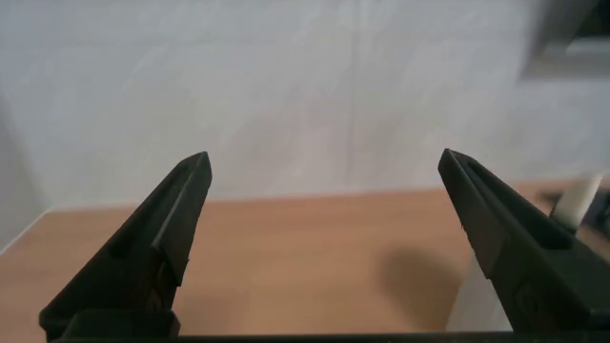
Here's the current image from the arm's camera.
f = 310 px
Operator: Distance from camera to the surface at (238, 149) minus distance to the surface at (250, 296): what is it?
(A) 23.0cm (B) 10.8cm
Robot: A
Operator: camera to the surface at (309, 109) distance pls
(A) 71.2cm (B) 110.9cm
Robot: A
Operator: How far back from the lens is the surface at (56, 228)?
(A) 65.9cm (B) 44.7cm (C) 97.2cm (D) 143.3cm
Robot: A
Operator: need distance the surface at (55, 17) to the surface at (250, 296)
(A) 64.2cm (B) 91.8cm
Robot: A
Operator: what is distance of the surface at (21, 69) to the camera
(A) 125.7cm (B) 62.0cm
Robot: B
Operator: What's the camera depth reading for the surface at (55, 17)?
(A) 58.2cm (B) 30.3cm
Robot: A
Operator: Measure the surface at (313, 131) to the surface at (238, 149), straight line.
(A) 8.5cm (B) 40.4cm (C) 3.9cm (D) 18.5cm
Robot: D
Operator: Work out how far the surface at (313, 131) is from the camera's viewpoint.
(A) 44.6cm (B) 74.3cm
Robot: B
